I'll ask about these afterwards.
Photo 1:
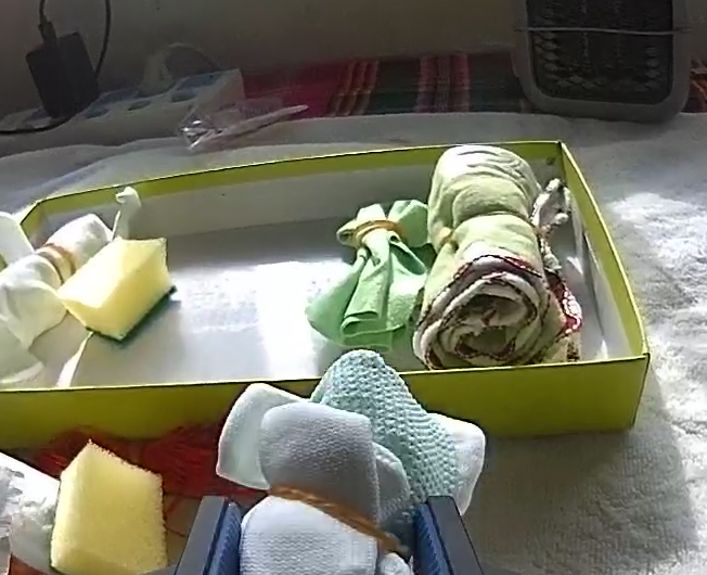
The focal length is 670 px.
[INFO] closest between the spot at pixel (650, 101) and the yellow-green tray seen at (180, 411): The yellow-green tray seen at (180, 411)
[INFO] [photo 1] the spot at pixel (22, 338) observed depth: 26 cm
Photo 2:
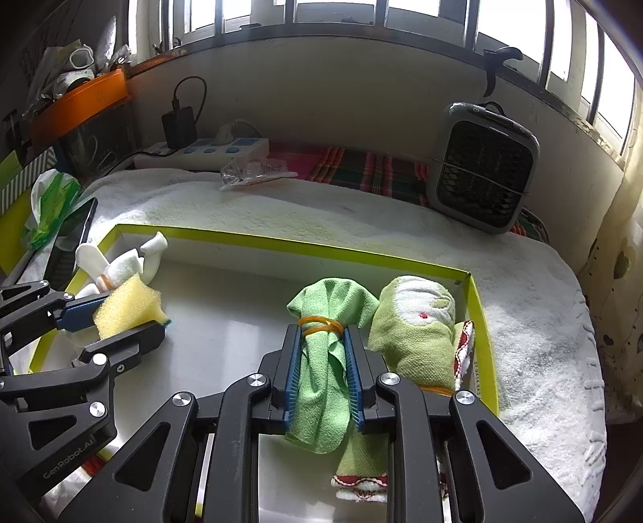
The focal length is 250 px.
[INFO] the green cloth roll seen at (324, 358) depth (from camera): 11 cm
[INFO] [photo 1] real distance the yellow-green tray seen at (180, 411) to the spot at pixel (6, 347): 11 cm
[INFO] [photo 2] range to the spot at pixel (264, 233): 20 cm
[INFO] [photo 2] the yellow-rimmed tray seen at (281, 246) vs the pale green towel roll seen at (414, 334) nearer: The pale green towel roll
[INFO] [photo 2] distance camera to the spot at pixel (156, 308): 12 cm
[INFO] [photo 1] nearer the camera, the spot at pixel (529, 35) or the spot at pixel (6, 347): The spot at pixel (6, 347)
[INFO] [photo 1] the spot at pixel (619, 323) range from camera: 22 cm
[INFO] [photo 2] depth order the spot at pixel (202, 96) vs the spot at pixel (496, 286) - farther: The spot at pixel (202, 96)
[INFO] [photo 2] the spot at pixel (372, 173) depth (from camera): 31 cm
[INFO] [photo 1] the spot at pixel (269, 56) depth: 59 cm
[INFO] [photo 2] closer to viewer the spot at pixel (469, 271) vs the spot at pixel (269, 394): The spot at pixel (269, 394)
